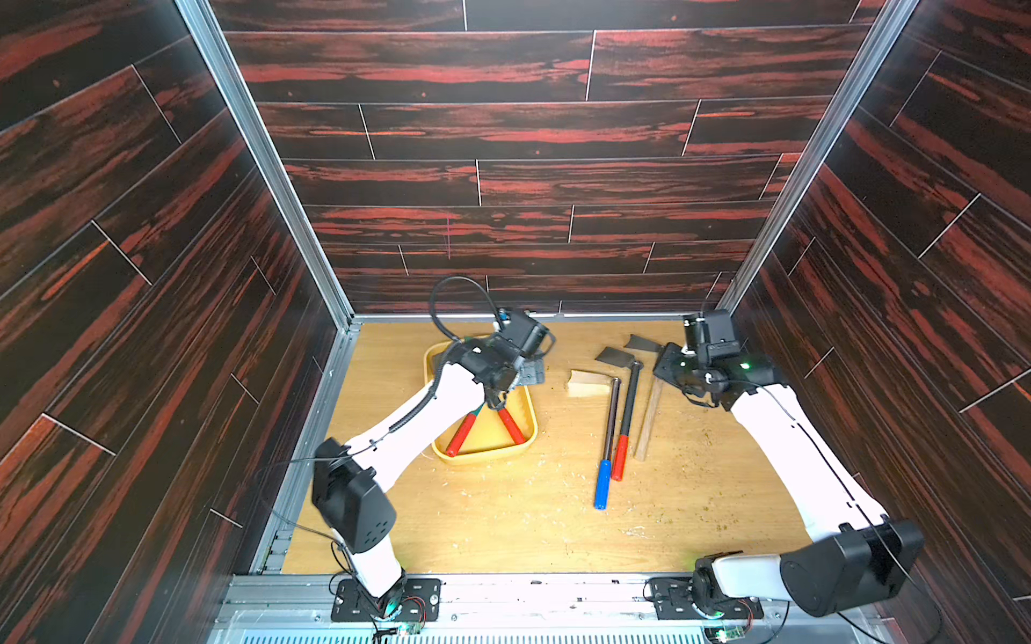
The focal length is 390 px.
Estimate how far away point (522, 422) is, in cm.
100.1
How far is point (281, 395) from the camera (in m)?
0.94
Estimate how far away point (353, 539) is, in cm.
45.5
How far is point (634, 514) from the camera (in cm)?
86.1
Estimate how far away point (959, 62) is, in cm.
58.8
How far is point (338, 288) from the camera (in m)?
1.18
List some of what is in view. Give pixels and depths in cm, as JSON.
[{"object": "dark hoe red grip", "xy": [606, 354], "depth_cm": 106.9}]
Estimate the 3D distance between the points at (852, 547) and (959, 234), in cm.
53.3
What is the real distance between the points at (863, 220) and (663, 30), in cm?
51.3
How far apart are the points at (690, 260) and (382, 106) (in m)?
0.85
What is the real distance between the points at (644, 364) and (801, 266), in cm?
42.6
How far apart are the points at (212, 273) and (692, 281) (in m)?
1.17
